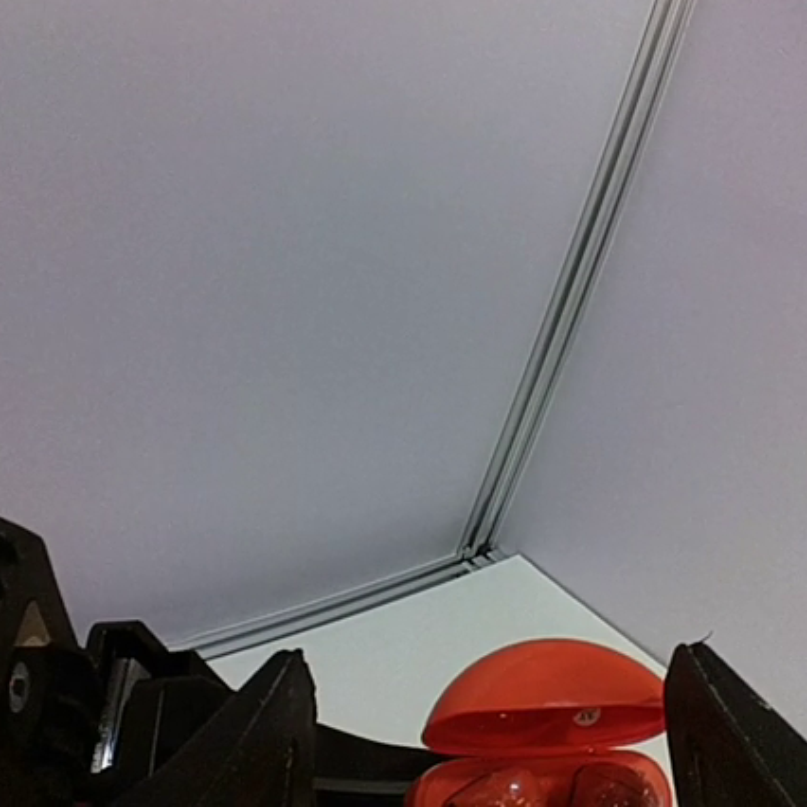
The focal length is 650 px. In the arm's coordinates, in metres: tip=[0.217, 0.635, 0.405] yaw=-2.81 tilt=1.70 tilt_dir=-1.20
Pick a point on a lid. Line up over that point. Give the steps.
Lid: at (540, 698)
Going straight down, the gripper lands at: (489, 683)
Gap right in the image ≈ 0.007 m
Gap up in the image ≈ -0.004 m
Image right, in the arm's axes = (cos(yaw), sin(yaw)) = (cos(-2.81), sin(-2.81)) = (-0.946, -0.326)
Image up, in the arm's axes = (-sin(yaw), cos(yaw)) = (0.326, -0.946)
Move = gap right * image right + gap up * image up = 0.007 * (-0.946, -0.326) + (-0.004) * (0.326, -0.946) = (-0.008, 0.002) m
Goal = tip + move = (0.217, 0.635) + (-0.008, 0.002) = (0.209, 0.637) m
Distance to move = sqrt((-0.008)^2 + 0.002^2) = 0.008 m
Lined up before moving (within 0.02 m)? 0.008 < 0.02, so yes
